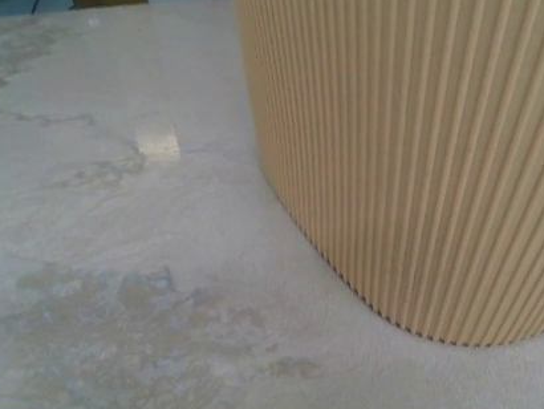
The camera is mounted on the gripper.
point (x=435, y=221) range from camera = 16.6 cm
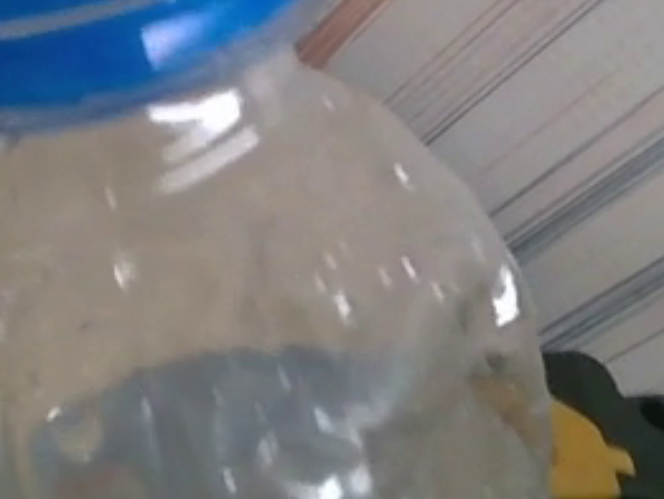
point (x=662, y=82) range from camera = 68.7 cm
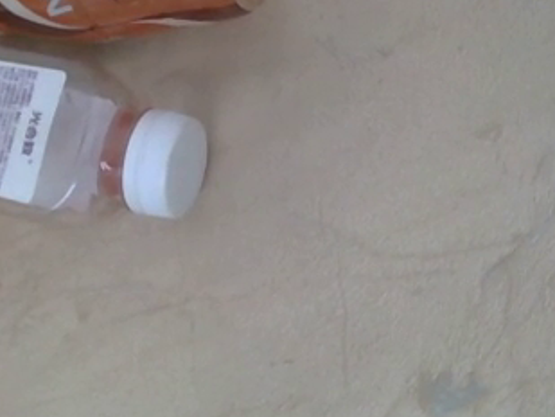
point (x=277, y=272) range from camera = 27.7 cm
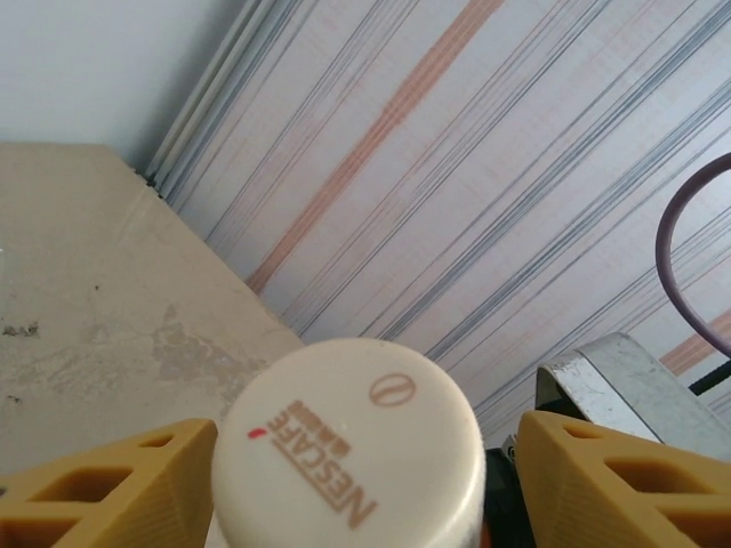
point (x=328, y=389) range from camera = 7.5 cm
